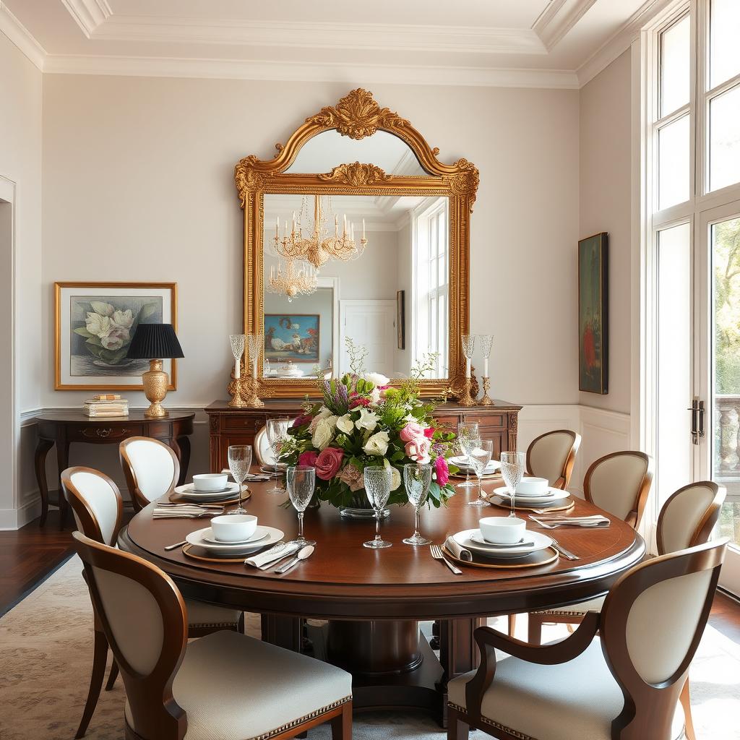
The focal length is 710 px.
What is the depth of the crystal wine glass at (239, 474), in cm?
222.9
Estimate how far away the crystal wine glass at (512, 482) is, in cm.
211.2
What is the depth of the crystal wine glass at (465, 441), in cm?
244.1
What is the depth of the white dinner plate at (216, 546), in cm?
188.0
